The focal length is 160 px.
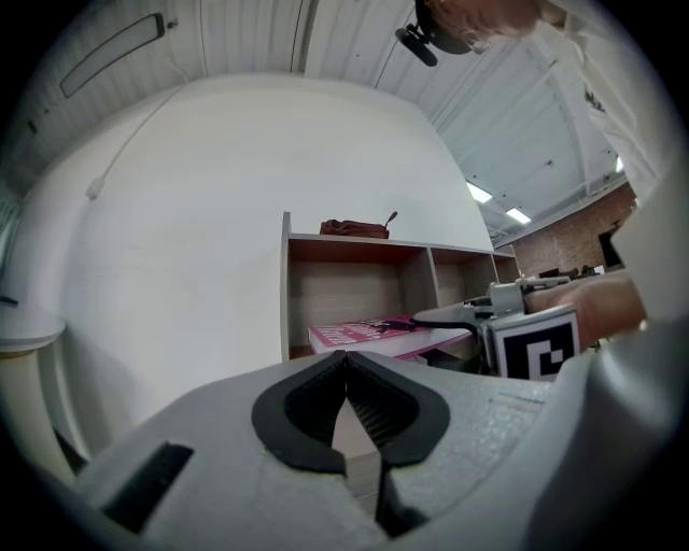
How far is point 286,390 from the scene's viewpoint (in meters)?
0.060

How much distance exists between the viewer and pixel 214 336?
27.2cm

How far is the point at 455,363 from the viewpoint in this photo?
15.6 cm

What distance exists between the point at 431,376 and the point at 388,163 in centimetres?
71.5

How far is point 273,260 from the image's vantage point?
1.145 feet

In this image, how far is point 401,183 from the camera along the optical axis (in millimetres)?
546

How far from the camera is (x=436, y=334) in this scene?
0.626 feet

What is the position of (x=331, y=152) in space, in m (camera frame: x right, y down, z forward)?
(-0.048, -0.431, 0.492)

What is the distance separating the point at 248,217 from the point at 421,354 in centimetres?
44.6

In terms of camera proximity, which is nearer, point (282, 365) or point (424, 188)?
point (282, 365)

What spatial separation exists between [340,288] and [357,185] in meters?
0.350

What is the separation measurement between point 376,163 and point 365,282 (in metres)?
0.487

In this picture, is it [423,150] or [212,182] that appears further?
[423,150]

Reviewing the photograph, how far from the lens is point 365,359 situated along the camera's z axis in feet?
0.300

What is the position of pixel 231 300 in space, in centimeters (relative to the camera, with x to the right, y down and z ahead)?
(-23.8, 5.6, 30.2)

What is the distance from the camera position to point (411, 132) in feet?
2.415

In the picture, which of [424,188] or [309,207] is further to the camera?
[424,188]

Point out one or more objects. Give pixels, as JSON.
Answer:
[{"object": "book", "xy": [366, 337]}]
